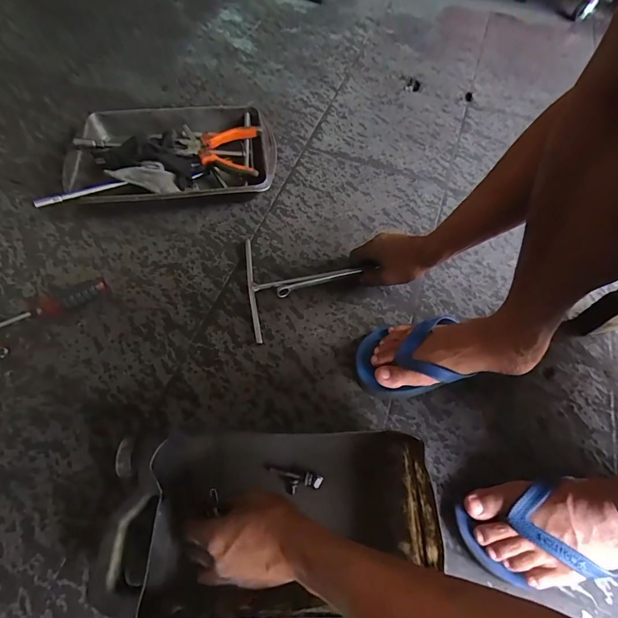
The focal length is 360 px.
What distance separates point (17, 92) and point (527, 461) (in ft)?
4.015

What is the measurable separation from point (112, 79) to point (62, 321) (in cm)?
62.8

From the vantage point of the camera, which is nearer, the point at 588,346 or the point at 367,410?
the point at 367,410

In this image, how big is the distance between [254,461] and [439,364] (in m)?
0.266

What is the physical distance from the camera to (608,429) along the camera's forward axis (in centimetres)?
49.8

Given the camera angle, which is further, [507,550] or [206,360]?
[206,360]

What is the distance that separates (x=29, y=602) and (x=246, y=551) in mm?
262

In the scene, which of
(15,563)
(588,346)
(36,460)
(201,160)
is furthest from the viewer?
(201,160)

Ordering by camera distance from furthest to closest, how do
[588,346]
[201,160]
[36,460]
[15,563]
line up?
[201,160] > [588,346] > [36,460] > [15,563]

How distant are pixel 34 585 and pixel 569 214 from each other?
0.636m

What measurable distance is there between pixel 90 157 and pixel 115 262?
0.218m

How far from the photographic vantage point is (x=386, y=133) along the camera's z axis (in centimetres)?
77.8

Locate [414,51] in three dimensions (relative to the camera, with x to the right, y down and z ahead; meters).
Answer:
(0.271, -0.662, 0.937)

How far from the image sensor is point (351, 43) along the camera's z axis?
953 mm

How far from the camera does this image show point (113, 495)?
43.1 centimetres

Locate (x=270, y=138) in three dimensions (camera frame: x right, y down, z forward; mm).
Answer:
(-76, -338, 723)

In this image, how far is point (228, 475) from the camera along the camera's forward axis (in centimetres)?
44.8

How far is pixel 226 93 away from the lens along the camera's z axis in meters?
0.846

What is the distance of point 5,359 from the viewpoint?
51.8 cm

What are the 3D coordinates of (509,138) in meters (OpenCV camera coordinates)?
(0.433, -0.367, 0.787)

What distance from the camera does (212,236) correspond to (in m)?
0.640

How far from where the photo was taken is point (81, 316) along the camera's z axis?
1.804 feet
